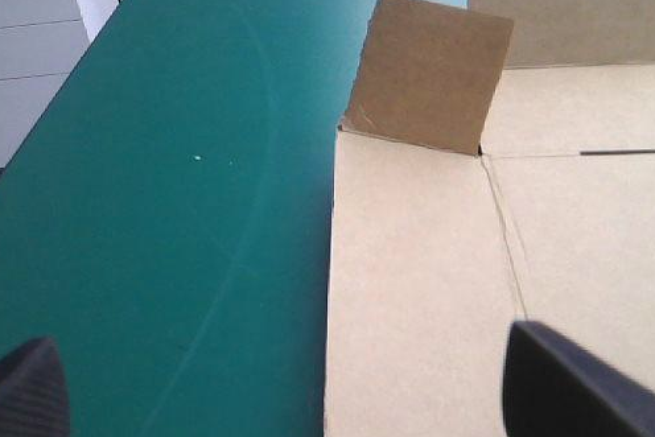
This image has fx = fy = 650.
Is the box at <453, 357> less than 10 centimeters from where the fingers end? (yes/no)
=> no
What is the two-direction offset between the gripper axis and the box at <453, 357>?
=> right 8.7 centimeters / down 11.2 centimeters
